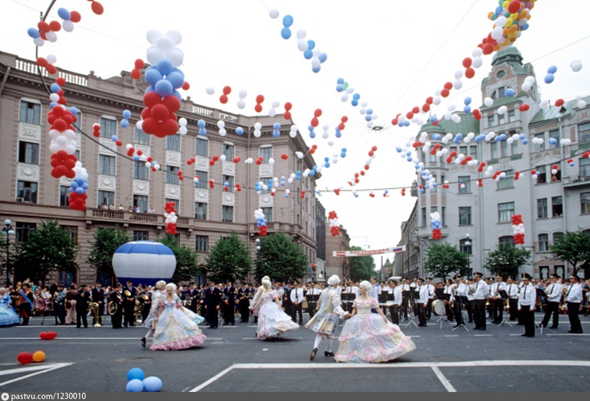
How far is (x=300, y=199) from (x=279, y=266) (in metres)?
14.1

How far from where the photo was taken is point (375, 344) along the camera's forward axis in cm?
1089

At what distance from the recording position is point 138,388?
7934 millimetres

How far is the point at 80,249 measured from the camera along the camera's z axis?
3903 centimetres

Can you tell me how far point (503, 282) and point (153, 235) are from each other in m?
29.6

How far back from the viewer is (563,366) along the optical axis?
9984 millimetres

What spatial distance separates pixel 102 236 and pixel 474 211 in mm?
35378

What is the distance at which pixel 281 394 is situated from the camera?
7.79m

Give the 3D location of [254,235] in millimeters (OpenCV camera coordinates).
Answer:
(-3944, 3391, 49906)

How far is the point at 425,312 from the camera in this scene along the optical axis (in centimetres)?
2433

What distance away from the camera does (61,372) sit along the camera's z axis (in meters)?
10.1

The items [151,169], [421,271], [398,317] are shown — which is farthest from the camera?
[421,271]

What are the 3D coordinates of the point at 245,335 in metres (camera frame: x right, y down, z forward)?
(-1.72, 4.69, 17.84)

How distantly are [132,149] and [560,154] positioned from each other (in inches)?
1635

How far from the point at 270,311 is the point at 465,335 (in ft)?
21.1

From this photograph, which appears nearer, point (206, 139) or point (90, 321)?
point (90, 321)

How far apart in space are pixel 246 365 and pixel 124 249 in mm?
24277

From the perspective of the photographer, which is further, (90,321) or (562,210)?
(562,210)

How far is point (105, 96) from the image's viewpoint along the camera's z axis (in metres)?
40.8

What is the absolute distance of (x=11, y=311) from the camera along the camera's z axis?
64.4ft

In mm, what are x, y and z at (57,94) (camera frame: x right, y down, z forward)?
(-6396, -2852, 13836)

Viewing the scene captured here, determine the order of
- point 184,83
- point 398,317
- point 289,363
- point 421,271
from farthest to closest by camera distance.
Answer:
point 421,271 → point 398,317 → point 184,83 → point 289,363

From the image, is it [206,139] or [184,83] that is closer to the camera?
[184,83]
